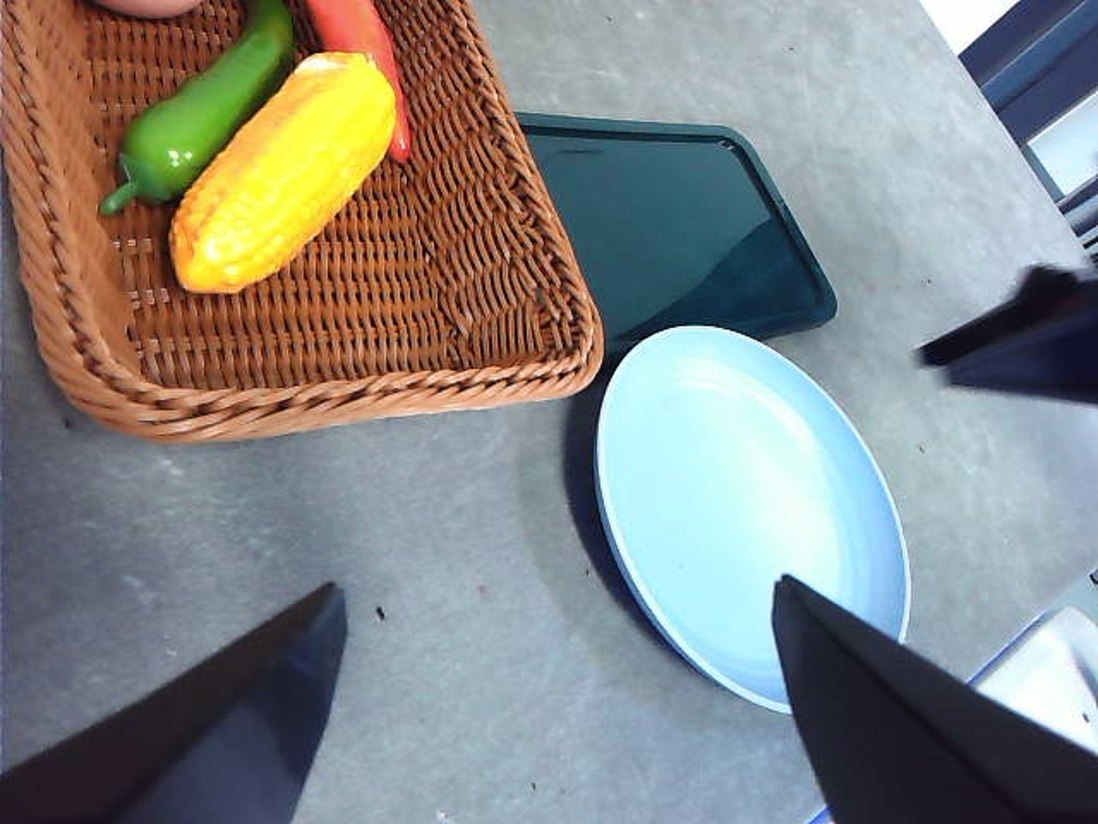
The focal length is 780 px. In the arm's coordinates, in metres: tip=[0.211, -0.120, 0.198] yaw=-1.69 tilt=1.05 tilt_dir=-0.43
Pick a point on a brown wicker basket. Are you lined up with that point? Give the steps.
Brown wicker basket: pixel (343, 395)
Where the gripper would land if lowered straight down: (309, 792)
Gap right in the image: about -0.025 m (as if seen from straight overhead; perspective puts the point's pixel right of the landing spot)
Gap up in the image: about 0.104 m
Image right, in the arm's axes = (cos(yaw), sin(yaw)) = (cos(-1.69), sin(-1.69)) = (-0.119, -0.993)
Image up, in the arm's axes = (-sin(yaw), cos(yaw)) = (0.993, -0.119)
Move = gap right * image right + gap up * image up = -0.025 * (-0.119, -0.993) + 0.104 * (0.993, -0.119) = (0.106, 0.012) m
New position = tip + move = (0.211, -0.120) + (0.106, 0.012) = (0.317, -0.108) m
Length of the move = sqrt(0.106^2 + 0.012^2) = 0.107 m
Lined up (within 0.02 m)? 0.107 >= 0.02, so no
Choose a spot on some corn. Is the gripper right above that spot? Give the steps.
Corn: pixel (283, 169)
Where the gripper would land if lowered straight down: (309, 792)
Gap right in the image: about -0.061 m
Gap up in the image: about 0.197 m
Image right, in the arm's axes = (cos(yaw), sin(yaw)) = (cos(-1.69), sin(-1.69)) = (-0.119, -0.993)
Image up, in the arm's axes = (-sin(yaw), cos(yaw)) = (0.993, -0.119)
Move = gap right * image right + gap up * image up = -0.061 * (-0.119, -0.993) + 0.197 * (0.993, -0.119) = (0.203, 0.037) m
New position = tip + move = (0.211, -0.120) + (0.203, 0.037) = (0.414, -0.083) m
Length of the move = sqrt(0.203^2 + 0.037^2) = 0.206 m
Lined up (within 0.02 m)? 0.206 >= 0.02, so no
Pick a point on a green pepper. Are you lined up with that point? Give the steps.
Green pepper: pixel (196, 117)
Where the gripper would land if lowered straight down: (309, 792)
Gap right in the image: about -0.096 m
Gap up in the image: about 0.220 m
Image right, in the arm's axes = (cos(yaw), sin(yaw)) = (cos(-1.69), sin(-1.69)) = (-0.119, -0.993)
Image up, in the arm's axes = (-sin(yaw), cos(yaw)) = (0.993, -0.119)
Move = gap right * image right + gap up * image up = -0.096 * (-0.119, -0.993) + 0.220 * (0.993, -0.119) = (0.230, 0.069) m
New position = tip + move = (0.211, -0.120) + (0.230, 0.069) = (0.441, -0.051) m
Length of the move = sqrt(0.230^2 + 0.069^2) = 0.240 m
Lined up (within 0.02 m)? 0.240 >= 0.02, so no
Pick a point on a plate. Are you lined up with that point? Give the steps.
Plate: pixel (747, 496)
Where the gripper would land if lowered straight down: (309, 792)
Gap right in the image: about 0.200 m
Gap up in the image: about 0.156 m
Image right, in the arm's axes = (cos(yaw), sin(yaw)) = (cos(-1.69), sin(-1.69)) = (-0.119, -0.993)
Image up, in the arm's axes = (-sin(yaw), cos(yaw)) = (0.993, -0.119)
Move = gap right * image right + gap up * image up = 0.200 * (-0.119, -0.993) + 0.156 * (0.993, -0.119) = (0.131, -0.217) m
New position = tip + move = (0.211, -0.120) + (0.131, -0.217) = (0.342, -0.337) m
Length of the move = sqrt(0.131^2 + (-0.217)^2) = 0.253 m
Lined up (within 0.02 m)? 0.253 >= 0.02, so no
